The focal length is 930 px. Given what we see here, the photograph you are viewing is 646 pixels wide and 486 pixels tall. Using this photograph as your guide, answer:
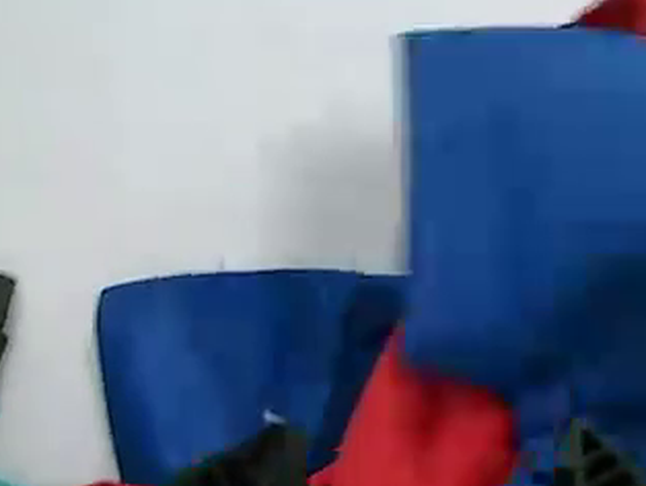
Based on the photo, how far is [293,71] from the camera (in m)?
0.346

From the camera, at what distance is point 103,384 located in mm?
337

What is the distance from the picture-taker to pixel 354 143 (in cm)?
33.4

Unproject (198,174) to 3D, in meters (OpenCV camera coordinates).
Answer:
(-0.046, -0.025, 0.347)

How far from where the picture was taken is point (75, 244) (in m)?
0.355

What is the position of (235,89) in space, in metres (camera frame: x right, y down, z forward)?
(-0.032, -0.056, 0.350)

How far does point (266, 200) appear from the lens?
0.338 meters

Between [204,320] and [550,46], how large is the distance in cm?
15.9

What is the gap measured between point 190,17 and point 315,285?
0.384 ft

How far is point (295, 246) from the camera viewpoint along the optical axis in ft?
1.086

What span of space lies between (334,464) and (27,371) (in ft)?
0.409

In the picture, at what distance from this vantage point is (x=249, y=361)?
32.4cm

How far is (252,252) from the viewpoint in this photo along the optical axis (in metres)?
0.335

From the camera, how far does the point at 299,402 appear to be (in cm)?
31.7

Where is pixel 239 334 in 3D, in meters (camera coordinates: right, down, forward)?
(-0.029, 0.032, 0.326)
